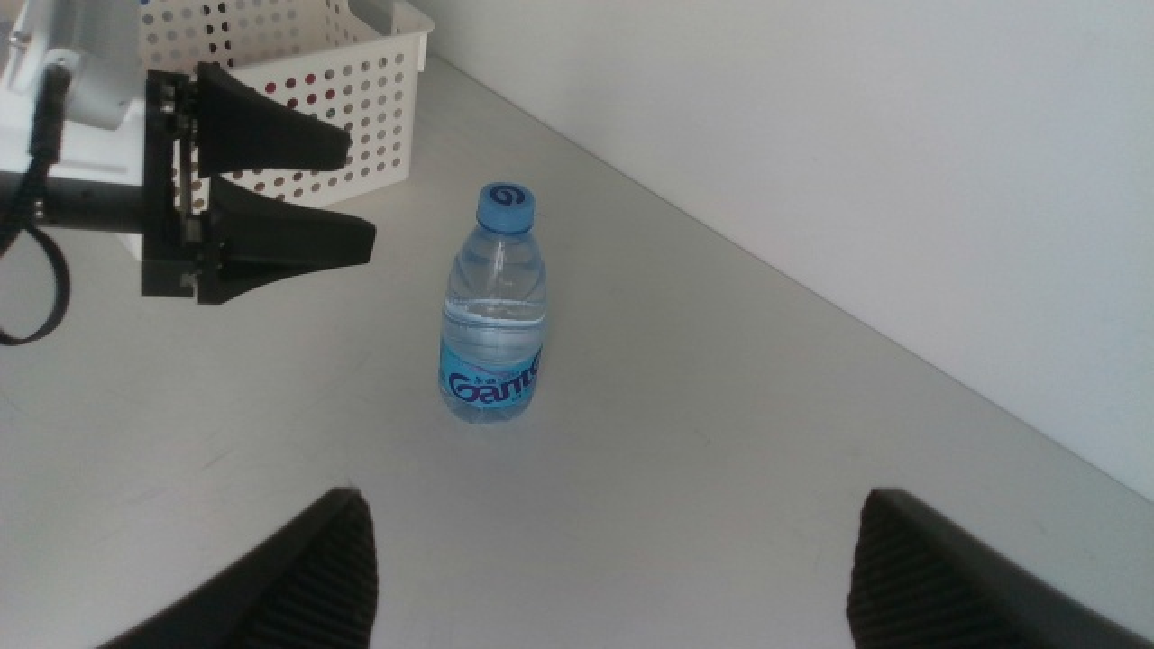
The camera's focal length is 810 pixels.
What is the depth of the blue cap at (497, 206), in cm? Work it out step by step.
Actual size ≈ 3.0 cm
Opposite edges: (478, 204), (531, 211)
Size in the image = √((531 − 478)² + (211 − 204)²) = 53 px
Distance from the camera = focal length × actual size ÷ size in the image = 810 × 3.0 ÷ 53 = 45.8 cm
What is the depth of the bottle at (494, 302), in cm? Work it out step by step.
Actual size ≈ 5.8 cm
Opposite edges: (445, 299), (544, 307)
Size in the image = √((544 − 445)² + (307 − 299)²) = 99 px
Distance from the camera = focal length × actual size ÷ size in the image = 810 × 5.8 ÷ 99 = 47.5 cm
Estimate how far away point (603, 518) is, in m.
0.517
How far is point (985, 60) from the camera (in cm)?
53.3
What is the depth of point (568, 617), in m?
0.464
